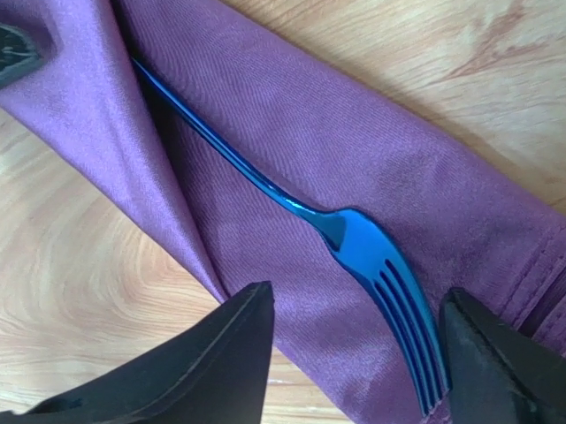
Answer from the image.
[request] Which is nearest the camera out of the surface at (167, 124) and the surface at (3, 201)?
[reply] The surface at (167, 124)
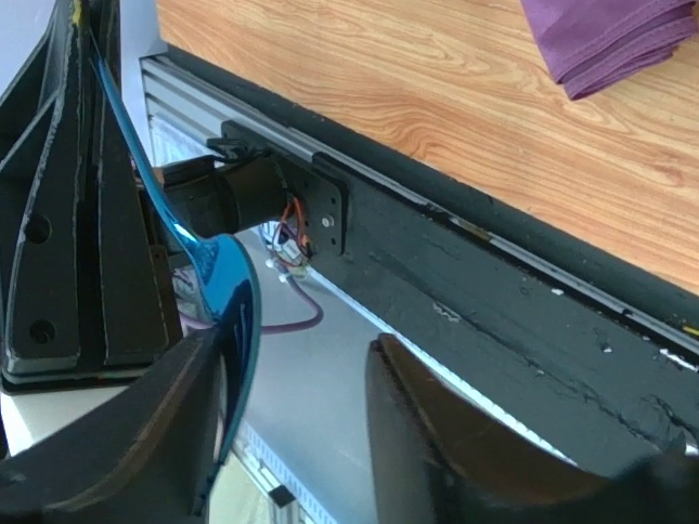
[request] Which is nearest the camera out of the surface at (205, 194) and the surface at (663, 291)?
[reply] The surface at (663, 291)
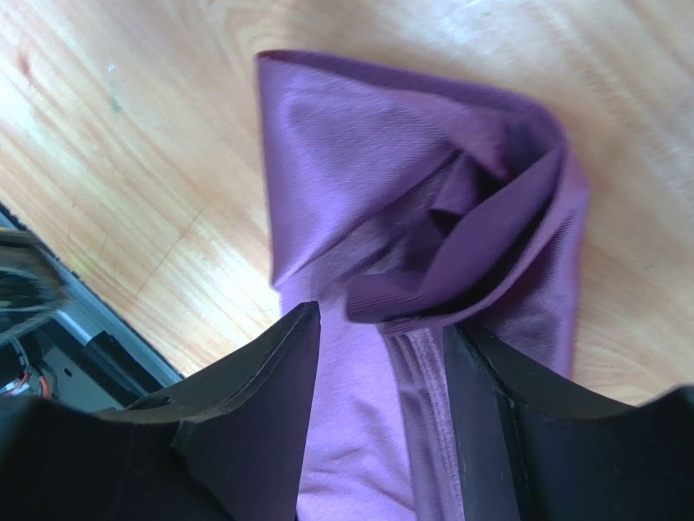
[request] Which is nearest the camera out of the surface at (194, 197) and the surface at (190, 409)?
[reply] The surface at (190, 409)
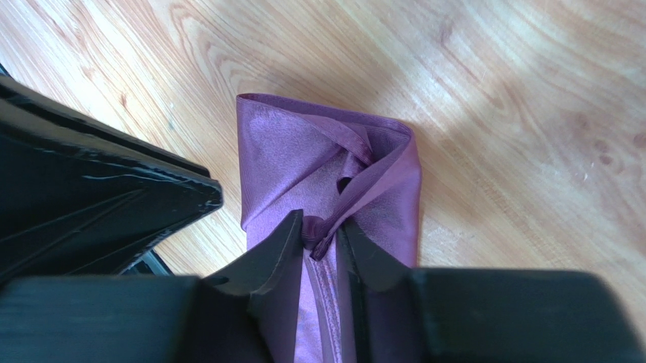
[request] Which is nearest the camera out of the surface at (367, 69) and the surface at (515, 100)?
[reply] The surface at (515, 100)
